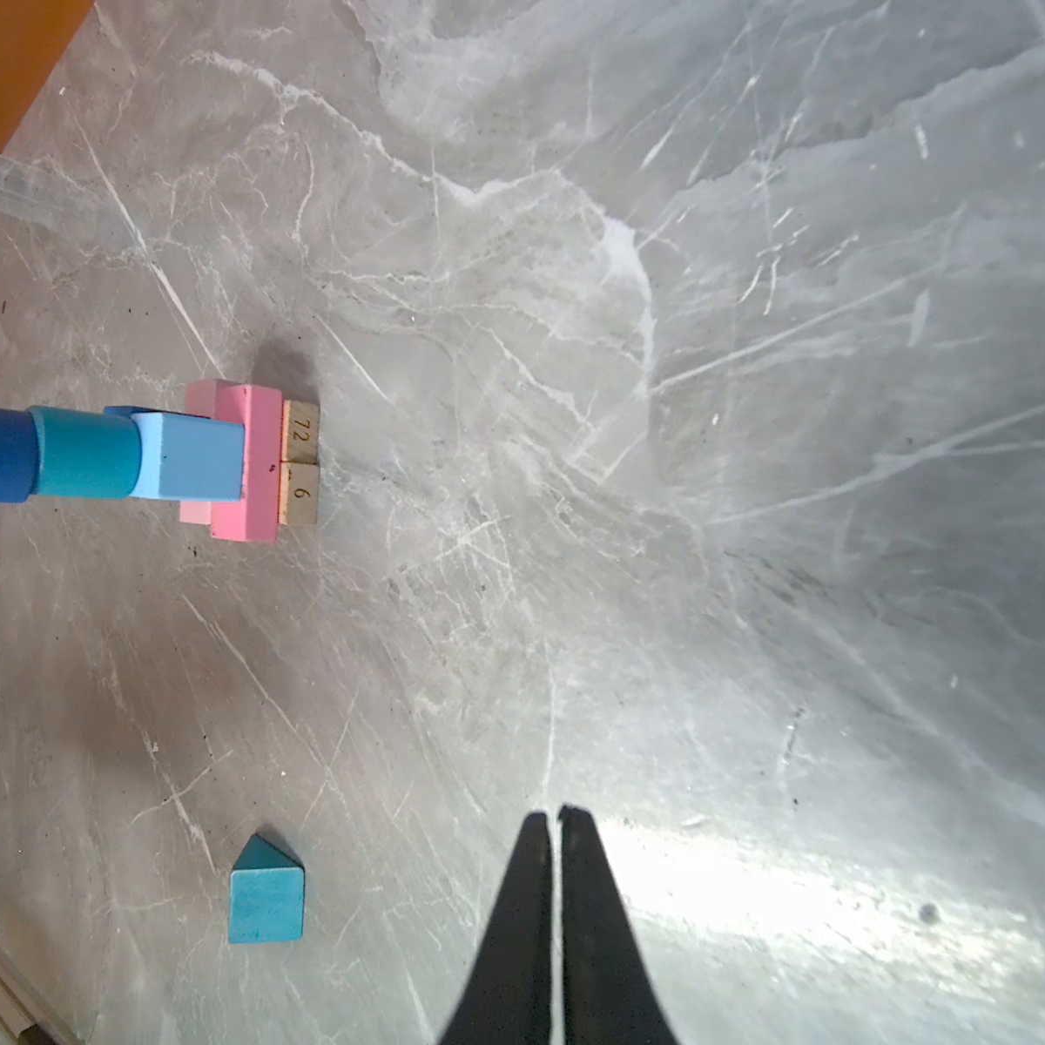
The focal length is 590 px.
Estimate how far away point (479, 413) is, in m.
0.20
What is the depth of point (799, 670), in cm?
14.2
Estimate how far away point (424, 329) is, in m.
0.22
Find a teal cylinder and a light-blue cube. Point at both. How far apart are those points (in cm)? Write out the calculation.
Teal cylinder: at (90, 444), depth ≈ 20.9 cm
Light-blue cube: at (188, 448), depth ≈ 22.1 cm
Gap across the image ≈ 2.8 cm
Depth gap = 22.1 - 20.9 = 1.2 cm
Total distance = sqrt(gap across the image^2 + depth gap^2) = sqrt(2.8^2 + 1.2^2) = 3.0 cm
